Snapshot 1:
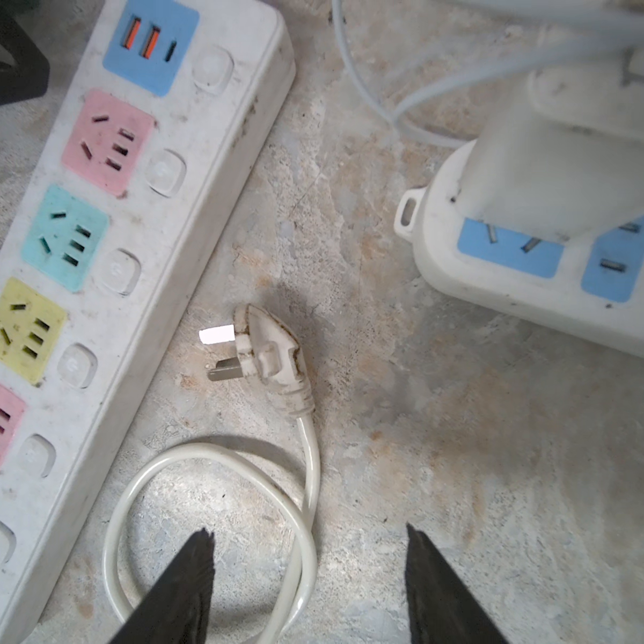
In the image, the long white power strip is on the left.
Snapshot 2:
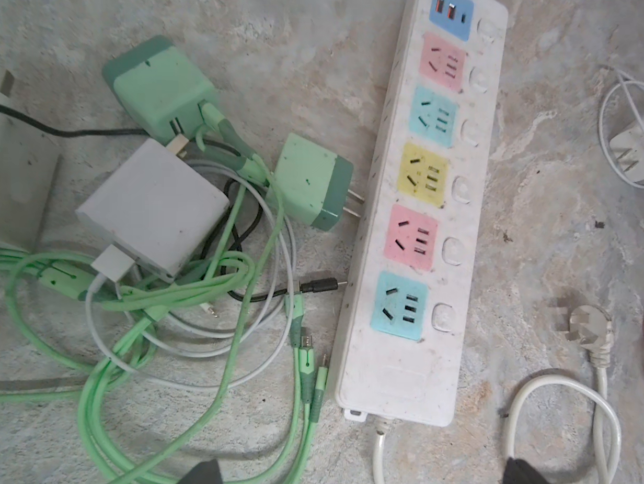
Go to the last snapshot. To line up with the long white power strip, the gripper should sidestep right.
